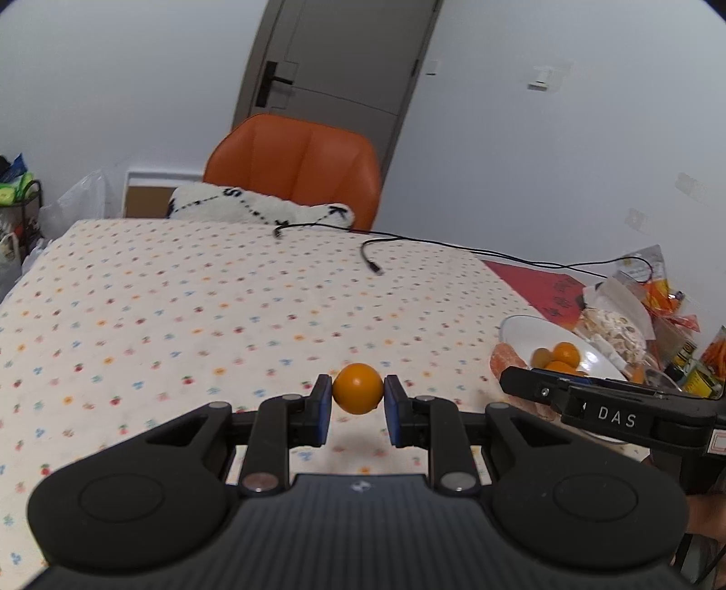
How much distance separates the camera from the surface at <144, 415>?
6.9 inches
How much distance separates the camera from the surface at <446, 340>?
14.1 inches
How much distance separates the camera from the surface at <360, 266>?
18.1 inches
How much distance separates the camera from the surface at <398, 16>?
50.6 inches
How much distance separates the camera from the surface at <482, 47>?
44.1 inches
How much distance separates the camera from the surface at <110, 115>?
41.0 inches
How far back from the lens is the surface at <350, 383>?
5.8 inches
